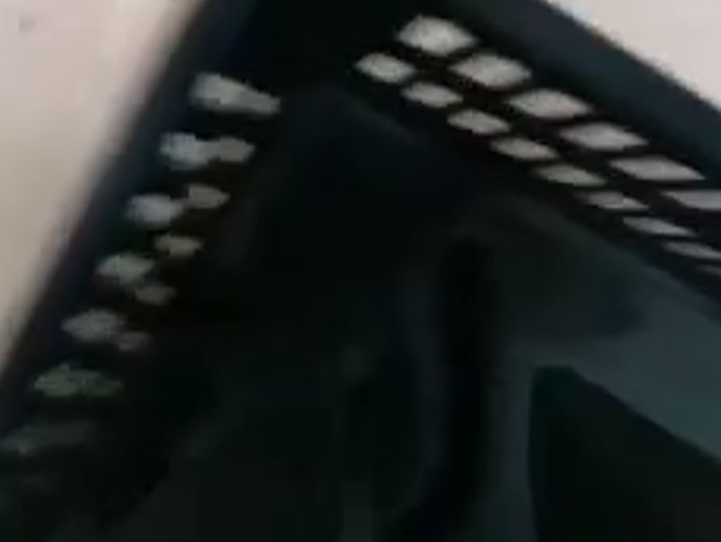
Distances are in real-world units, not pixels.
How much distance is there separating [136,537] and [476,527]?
92 millimetres

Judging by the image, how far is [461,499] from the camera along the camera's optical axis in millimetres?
151

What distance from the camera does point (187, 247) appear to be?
0.135 metres

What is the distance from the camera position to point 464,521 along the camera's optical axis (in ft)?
0.497

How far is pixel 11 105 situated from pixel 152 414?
4.5 centimetres

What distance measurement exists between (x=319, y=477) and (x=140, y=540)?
0.019 m

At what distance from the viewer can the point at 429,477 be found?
5.87 inches

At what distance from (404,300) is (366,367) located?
0.42 inches

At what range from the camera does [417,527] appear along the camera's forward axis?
150 mm

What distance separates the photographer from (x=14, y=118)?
13.3cm

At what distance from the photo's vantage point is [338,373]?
14.3 cm

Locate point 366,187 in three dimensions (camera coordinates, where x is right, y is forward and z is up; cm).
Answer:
(0.1, 13.9, 1.1)

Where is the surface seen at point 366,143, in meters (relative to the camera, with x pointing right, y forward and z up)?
(0.001, 0.138, 0.017)

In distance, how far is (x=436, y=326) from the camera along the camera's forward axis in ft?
0.476

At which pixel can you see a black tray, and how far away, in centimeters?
(637, 250), 14.8 centimeters
